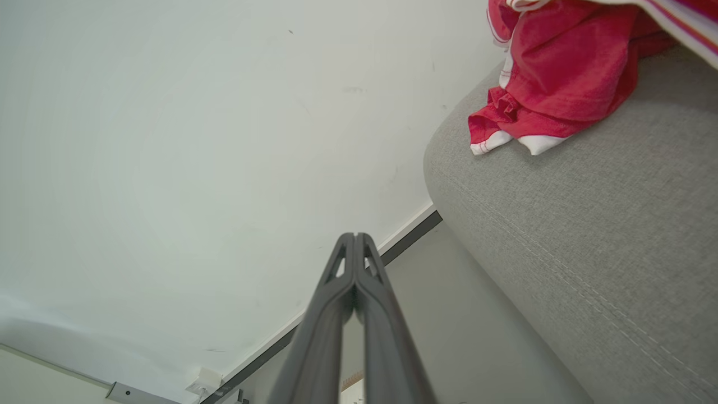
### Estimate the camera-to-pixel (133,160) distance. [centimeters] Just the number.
59.9

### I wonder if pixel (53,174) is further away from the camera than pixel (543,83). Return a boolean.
true

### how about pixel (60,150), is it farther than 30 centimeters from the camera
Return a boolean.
true

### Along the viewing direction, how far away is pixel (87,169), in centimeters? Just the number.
59.2

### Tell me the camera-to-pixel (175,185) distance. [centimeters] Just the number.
64.0

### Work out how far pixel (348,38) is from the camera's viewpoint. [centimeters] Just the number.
54.2

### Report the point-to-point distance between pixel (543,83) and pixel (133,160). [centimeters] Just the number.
75.5

